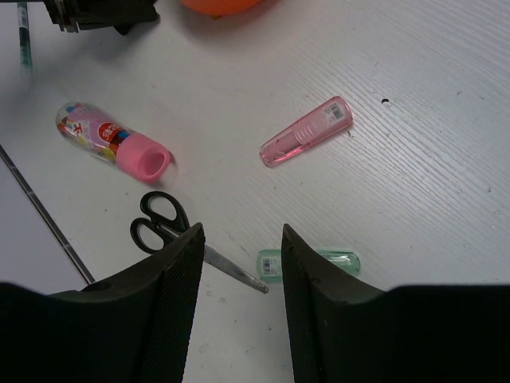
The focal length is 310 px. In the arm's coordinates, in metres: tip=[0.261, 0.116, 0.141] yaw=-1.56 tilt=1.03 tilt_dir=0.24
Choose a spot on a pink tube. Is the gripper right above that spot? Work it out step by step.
Pink tube: pixel (307, 132)
Where the gripper would land: (301, 229)
Gap right in the image ≈ 0.009 m
Gap up in the image ≈ 0.082 m
Image right, in the arm's axes = (cos(yaw), sin(yaw)) = (cos(-1.56), sin(-1.56)) = (0.011, -1.000)
Image up, in the arm's axes = (-sin(yaw), cos(yaw)) = (1.000, 0.011)
Move = gap right · image right + gap up · image up = 0.009 · (0.011, -1.000) + 0.082 · (1.000, 0.011) = (0.082, -0.008) m
Goal = tip + move = (0.261, 0.116) + (0.082, -0.008) = (0.343, 0.108) m
Length of the move = √(0.082² + (-0.008)²) = 0.082 m
Lined up (within 0.02 m)? 0.082 ≥ 0.02, so no
